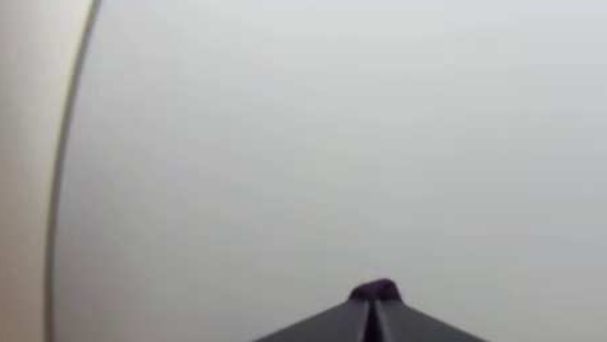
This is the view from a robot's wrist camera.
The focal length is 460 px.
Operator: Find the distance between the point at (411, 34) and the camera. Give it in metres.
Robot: 0.592
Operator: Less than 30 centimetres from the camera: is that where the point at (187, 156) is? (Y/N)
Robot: N.
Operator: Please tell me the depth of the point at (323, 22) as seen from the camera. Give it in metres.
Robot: 0.622
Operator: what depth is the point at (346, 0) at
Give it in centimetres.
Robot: 61.4
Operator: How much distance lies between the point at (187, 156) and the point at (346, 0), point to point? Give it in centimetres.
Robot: 32.0
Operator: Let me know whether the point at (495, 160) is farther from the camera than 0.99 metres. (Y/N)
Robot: N.
